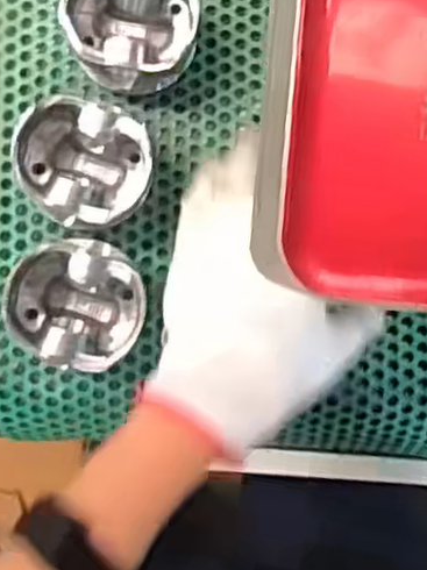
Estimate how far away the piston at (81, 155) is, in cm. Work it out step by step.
Edges: (11, 162), (153, 162)
Actual span: about 9.3 cm
Apparent span = 153 - 11 = 142 px
Focal length: about 820 px
Distance from the camera = focal length * actual span / apparent span = 820 * 9.3 / 142 = 53.7 cm
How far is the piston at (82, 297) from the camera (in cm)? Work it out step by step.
Edges: (3, 305), (146, 305)
Actual span: about 9.2 cm
Apparent span = 146 - 3 = 143 px
Distance from the camera = focal length * actual span / apparent span = 820 * 9.2 / 143 = 52.8 cm
